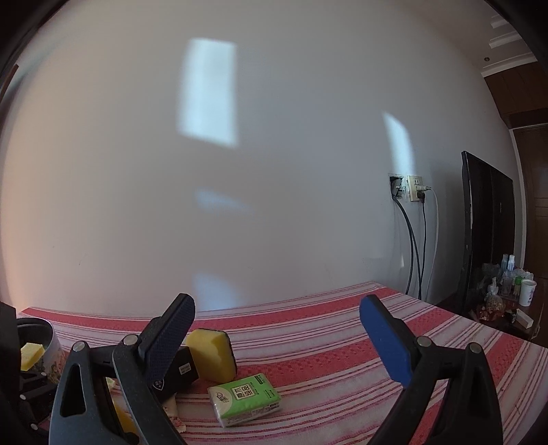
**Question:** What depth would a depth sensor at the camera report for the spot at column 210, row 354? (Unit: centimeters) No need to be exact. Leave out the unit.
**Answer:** 20

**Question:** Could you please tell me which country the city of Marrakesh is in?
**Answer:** Morocco

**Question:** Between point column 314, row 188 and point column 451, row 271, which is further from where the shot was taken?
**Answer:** point column 451, row 271

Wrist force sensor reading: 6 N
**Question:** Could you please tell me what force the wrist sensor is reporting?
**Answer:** The wrist sensor is reporting a force of 6 N.

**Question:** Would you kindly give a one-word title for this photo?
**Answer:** Stripes

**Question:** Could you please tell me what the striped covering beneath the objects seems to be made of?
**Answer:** Woven fabric

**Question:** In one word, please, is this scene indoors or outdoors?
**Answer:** Indoors

